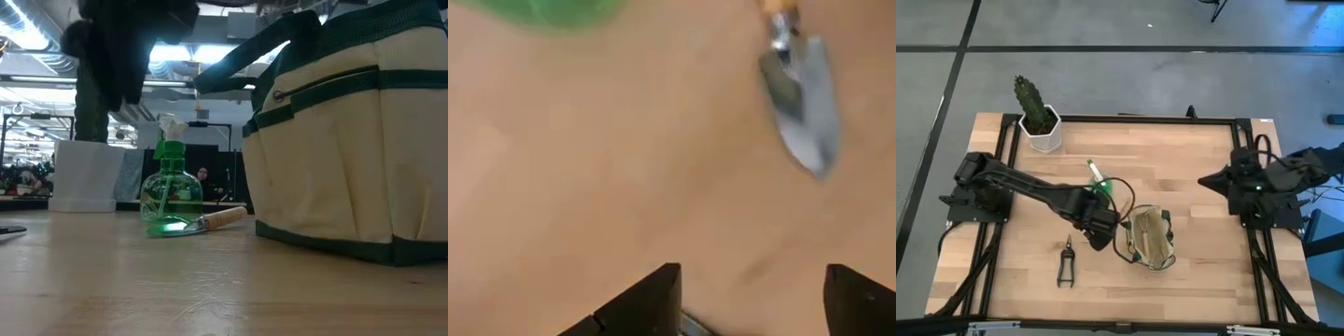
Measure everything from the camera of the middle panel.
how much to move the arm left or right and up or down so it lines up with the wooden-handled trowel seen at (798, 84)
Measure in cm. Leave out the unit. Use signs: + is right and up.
(3.2, 4.1)
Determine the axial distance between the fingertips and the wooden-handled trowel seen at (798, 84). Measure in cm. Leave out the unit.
12.2
